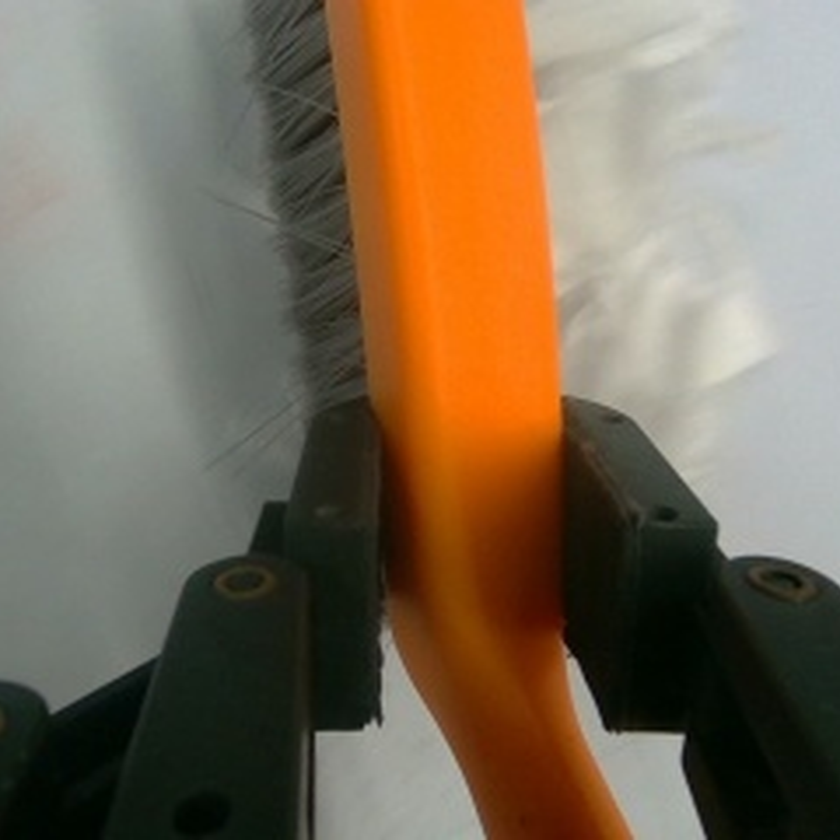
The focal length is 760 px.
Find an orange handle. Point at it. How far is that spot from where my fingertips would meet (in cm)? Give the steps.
Where the fingertips would meet: pixel (457, 463), depth ≈ 11.2 cm
Orange handle: pixel (442, 155), depth ≈ 8.5 cm
Forward = object depth - fingertip depth = 8.5 - 11.2 = -2.7 cm
Right of the fingertips ≈ -0.4 cm
Down from the fingertips ≈ -3.6 cm
Distance = sqrt(forward^2 + right^2 + down^2) = sqrt((-2.7)^2 + (-0.4)^2 + (-3.6)^2) = 4.5 cm
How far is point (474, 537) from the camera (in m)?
0.090
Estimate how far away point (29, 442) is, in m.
0.146
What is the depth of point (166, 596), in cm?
14.9
